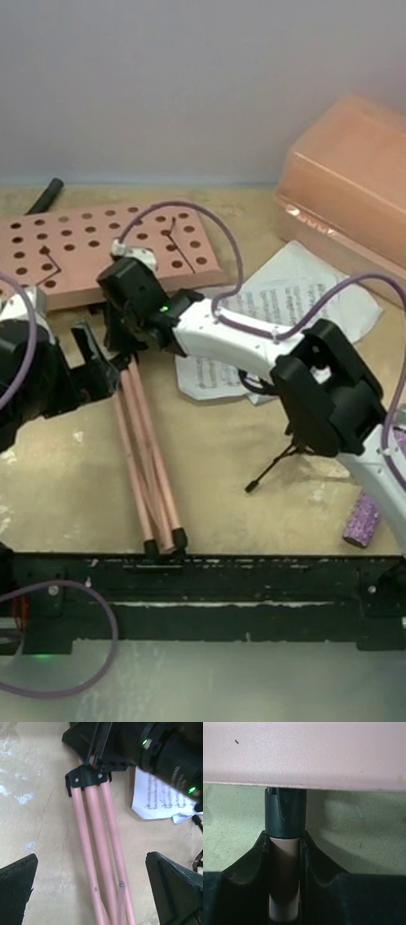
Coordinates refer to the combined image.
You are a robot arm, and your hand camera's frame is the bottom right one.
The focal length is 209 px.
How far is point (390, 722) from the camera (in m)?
0.078
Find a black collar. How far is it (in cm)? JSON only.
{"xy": [284, 815], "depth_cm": 11.0}
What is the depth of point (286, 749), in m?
0.086
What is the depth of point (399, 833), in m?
0.130
